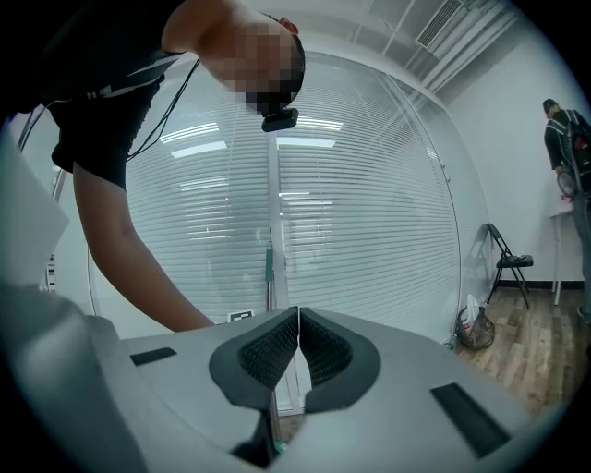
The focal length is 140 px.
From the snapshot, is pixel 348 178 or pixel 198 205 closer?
pixel 198 205

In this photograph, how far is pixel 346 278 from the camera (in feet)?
1.47

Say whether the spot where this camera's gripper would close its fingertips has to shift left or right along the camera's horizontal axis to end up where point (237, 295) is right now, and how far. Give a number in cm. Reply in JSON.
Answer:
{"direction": "left", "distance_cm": 17.9}

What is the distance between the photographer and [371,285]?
17.90 inches

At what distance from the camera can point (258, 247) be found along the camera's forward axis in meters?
0.42

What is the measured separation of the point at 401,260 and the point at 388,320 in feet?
0.79

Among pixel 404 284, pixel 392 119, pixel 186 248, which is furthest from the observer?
pixel 392 119

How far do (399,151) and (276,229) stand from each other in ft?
2.35

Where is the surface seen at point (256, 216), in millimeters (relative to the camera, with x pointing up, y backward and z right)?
(62, -431, -128)

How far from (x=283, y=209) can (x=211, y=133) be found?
1.449 ft

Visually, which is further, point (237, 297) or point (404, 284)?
point (404, 284)

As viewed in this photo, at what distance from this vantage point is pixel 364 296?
0.45 m

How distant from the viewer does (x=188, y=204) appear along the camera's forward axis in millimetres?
403

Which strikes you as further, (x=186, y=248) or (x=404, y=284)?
(x=404, y=284)

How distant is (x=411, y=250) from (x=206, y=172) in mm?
857

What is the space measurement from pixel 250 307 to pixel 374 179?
2.148 ft

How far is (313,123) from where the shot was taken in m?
0.49

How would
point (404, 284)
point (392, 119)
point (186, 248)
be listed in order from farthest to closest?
point (392, 119) > point (404, 284) > point (186, 248)

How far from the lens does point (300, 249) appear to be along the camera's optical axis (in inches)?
17.25

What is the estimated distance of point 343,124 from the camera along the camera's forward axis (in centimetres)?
51.3

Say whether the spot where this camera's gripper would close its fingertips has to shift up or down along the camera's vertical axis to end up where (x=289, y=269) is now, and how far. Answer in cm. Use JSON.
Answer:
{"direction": "down", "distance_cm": 5.1}

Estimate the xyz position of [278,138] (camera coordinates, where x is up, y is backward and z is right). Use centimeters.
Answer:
(37.1, -46.3, -6.9)

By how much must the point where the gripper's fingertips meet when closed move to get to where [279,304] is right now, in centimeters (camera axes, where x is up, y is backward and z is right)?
(-16.4, -31.0, -4.8)

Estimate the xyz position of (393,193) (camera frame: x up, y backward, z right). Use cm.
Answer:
(18.1, -50.9, 41.1)

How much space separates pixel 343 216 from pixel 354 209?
0.05 meters

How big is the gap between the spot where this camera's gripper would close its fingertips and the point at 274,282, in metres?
0.33

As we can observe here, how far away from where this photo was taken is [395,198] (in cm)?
50.7
